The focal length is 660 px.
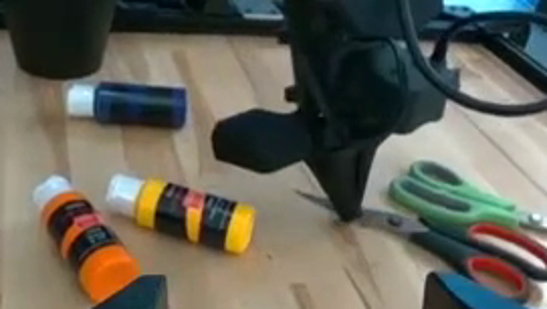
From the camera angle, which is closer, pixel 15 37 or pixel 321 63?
pixel 321 63

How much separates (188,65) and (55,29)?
0.152 metres

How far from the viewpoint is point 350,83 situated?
42.7 cm

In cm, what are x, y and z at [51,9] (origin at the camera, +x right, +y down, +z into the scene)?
(-18.9, -12.3, 56.4)

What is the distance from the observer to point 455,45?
0.863 metres

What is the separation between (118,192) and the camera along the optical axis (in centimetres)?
45.1

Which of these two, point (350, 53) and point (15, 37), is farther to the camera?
point (15, 37)

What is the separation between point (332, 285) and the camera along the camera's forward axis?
1.418 ft

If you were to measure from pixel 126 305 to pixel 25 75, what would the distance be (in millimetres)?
570

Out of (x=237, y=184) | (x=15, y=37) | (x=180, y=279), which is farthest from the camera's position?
(x=15, y=37)

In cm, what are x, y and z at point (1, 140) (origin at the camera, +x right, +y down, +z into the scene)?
(-21.4, -1.1, 51.4)

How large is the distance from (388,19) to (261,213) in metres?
0.185

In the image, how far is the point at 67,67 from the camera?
0.607 meters

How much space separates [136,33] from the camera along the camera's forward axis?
0.735 meters

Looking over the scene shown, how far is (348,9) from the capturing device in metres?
0.352

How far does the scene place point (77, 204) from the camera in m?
0.409

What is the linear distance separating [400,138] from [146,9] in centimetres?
32.2

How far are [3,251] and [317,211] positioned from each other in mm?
225

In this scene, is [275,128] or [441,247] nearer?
[275,128]

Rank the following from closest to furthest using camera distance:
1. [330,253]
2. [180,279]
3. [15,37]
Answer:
1. [180,279]
2. [330,253]
3. [15,37]

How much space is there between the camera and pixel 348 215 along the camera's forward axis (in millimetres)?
493

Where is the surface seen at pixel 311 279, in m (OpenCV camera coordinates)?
(0.025, 0.083, 0.435)

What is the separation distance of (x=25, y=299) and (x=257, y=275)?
14.4 cm
